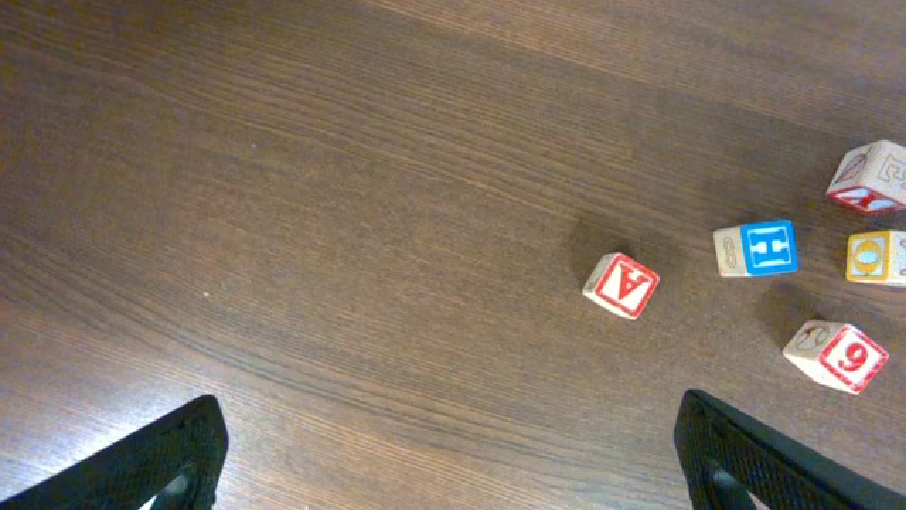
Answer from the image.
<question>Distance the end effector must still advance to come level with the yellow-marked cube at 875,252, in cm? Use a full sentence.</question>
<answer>Ignoring sideways offset, the yellow-marked cube at 875,252 is ahead of the fingertips along the gripper's axis by 17.5 cm.</answer>
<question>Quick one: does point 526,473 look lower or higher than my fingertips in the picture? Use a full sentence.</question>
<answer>In the picture, point 526,473 appears lower than the fingertips.</answer>
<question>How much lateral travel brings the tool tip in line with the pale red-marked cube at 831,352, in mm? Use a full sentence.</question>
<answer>The lateral move that lines the hand up with the pale red-marked cube at 831,352 is 218 mm right.</answer>
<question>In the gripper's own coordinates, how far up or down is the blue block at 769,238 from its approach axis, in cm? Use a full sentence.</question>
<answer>For the arm to point straight at the blue block at 769,238, its up/down shift in the gripper's frame is 3.6 cm down.</answer>
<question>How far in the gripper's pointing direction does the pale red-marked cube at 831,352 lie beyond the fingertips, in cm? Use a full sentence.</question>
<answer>The approach-axis offset between the TCP and the pale red-marked cube at 831,352 is 14.1 cm.</answer>
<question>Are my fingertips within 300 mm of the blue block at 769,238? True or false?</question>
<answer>True</answer>
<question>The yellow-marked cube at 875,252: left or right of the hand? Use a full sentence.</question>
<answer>Relative to the gripper, the yellow-marked cube at 875,252 is on the right.</answer>
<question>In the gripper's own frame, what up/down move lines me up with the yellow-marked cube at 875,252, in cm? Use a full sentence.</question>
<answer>The gripper's vertical error to the yellow-marked cube at 875,252, expressed in its own frame, is 4.6 cm down.</answer>
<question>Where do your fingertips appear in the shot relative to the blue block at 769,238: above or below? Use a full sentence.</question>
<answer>The fingertips appear below the blue block at 769,238 in the shot.</answer>
